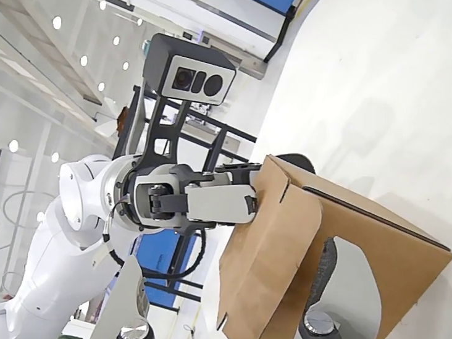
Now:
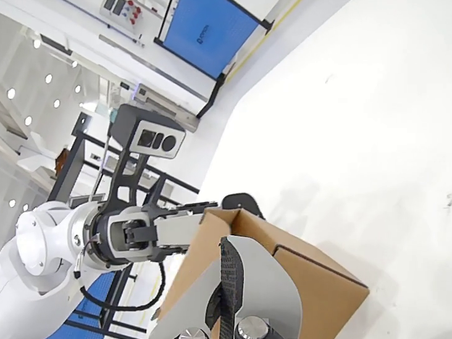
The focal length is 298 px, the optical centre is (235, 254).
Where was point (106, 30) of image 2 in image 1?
out of view
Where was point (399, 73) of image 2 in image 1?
out of view
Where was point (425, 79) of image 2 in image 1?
out of view
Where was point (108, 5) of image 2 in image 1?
out of view
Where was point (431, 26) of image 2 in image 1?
out of view
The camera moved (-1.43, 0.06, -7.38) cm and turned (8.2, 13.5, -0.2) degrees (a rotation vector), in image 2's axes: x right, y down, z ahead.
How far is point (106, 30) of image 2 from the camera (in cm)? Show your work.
Same point in image 1: out of view, so can't triangulate
Depth by eye ≈ 290.9 cm
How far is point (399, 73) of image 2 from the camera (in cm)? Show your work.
Same point in image 1: out of view, so can't triangulate
Depth by eye ≈ 24.7 cm
